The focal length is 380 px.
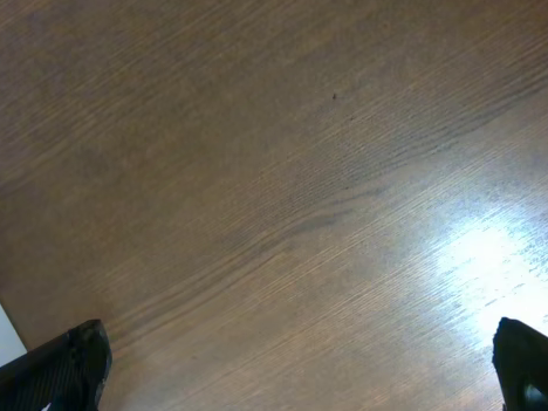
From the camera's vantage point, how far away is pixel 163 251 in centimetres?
33.8

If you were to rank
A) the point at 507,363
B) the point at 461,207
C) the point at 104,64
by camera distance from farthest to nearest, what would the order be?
the point at 461,207 > the point at 104,64 > the point at 507,363

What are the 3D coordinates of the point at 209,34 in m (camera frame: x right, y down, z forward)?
(-0.052, -0.138, 0.308)

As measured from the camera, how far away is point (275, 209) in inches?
13.09

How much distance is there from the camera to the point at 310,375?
0.36 meters

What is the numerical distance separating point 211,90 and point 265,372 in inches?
10.23

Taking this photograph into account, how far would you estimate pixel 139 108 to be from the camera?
1.040 feet

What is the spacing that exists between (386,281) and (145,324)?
0.22 metres

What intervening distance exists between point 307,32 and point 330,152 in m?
0.10

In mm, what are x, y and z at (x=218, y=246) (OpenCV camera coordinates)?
(-48, 36, 338)

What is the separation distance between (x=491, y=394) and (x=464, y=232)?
0.17 meters

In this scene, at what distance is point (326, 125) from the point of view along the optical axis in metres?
0.32

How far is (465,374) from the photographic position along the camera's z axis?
36.2 cm

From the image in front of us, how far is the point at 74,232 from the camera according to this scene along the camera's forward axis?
33.4cm

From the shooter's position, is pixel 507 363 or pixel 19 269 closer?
pixel 507 363

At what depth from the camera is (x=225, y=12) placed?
12.00 inches

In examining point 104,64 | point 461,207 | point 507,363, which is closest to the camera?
point 507,363

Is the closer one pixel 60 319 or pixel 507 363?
pixel 507 363

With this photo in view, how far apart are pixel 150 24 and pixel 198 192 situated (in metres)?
0.14

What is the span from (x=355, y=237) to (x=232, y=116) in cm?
15.0

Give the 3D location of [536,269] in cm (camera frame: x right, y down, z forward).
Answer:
(24.9, 6.1, 34.5)

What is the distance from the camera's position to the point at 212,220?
0.33 m

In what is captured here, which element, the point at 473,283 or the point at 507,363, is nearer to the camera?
the point at 507,363
